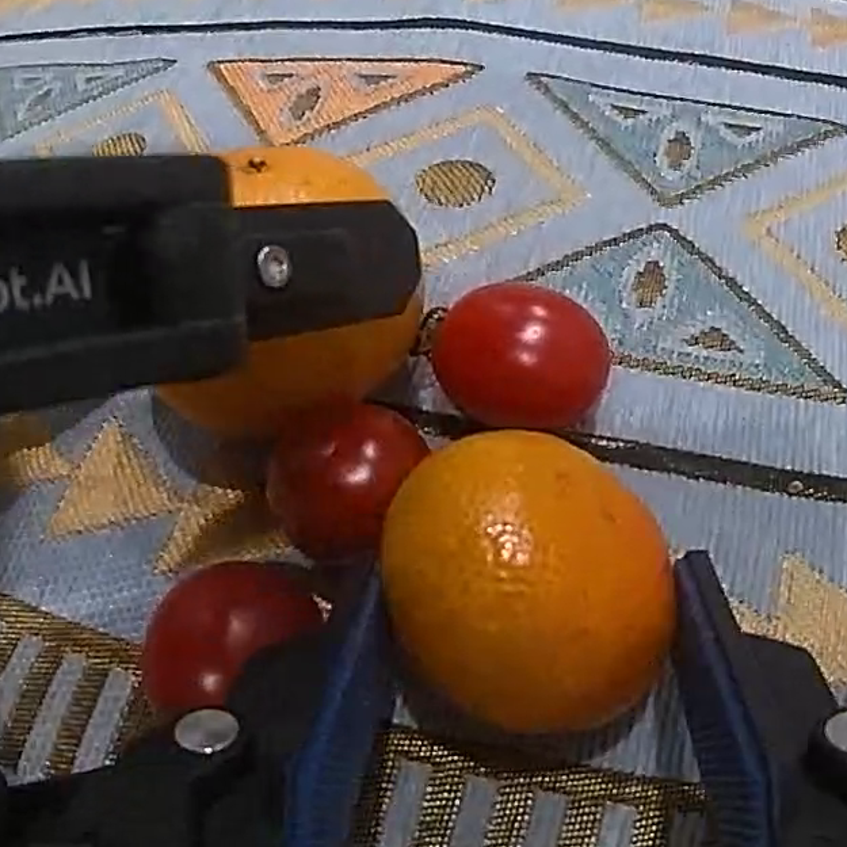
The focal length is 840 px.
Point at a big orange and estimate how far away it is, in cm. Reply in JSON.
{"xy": [529, 588], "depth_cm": 10.0}
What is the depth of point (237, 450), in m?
0.15
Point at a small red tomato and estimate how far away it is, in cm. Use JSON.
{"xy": [522, 357], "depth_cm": 14.2}
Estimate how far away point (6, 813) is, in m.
0.06
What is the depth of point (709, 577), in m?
0.11
